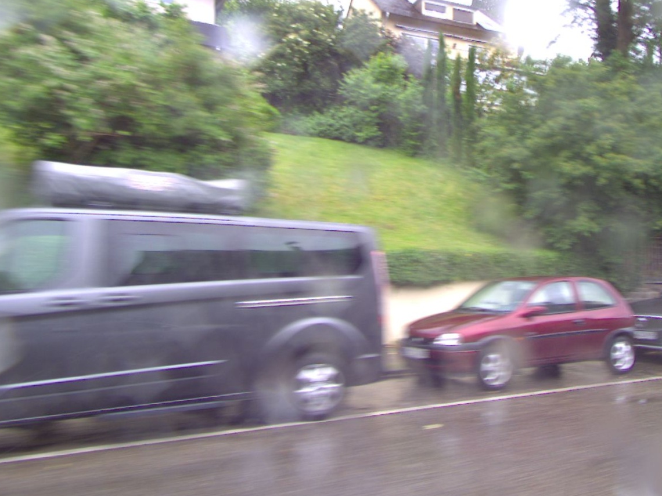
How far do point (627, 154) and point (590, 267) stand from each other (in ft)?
8.48

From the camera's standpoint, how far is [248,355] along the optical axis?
5.36 meters

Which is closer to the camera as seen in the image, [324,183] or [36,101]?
[36,101]

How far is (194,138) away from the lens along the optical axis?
1012 centimetres

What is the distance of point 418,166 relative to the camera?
1906 centimetres

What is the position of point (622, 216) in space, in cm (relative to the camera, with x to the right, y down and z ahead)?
(635, -68, 1200)

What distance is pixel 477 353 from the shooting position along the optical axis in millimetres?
6959

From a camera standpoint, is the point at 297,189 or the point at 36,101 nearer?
the point at 36,101

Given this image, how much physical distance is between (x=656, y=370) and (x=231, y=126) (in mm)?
8177

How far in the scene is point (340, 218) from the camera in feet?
41.6

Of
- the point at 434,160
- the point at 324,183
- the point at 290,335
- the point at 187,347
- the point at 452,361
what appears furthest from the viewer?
the point at 434,160

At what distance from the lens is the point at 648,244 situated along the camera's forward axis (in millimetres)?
15502

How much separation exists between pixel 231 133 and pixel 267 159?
1133mm

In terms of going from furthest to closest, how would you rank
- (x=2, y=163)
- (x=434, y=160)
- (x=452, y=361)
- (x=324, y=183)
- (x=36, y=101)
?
(x=434, y=160) → (x=324, y=183) → (x=2, y=163) → (x=36, y=101) → (x=452, y=361)

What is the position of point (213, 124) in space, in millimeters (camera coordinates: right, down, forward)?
(-1966, -2019, 9939)

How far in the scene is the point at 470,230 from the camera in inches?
546

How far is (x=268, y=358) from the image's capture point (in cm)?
538

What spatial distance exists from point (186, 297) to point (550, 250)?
974 centimetres

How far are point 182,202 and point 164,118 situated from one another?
455 centimetres

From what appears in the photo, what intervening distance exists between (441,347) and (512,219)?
7395 millimetres

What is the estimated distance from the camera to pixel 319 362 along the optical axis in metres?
5.68

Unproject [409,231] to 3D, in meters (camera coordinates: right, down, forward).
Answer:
(1.74, -0.35, 12.61)

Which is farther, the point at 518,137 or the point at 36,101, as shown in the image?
the point at 518,137
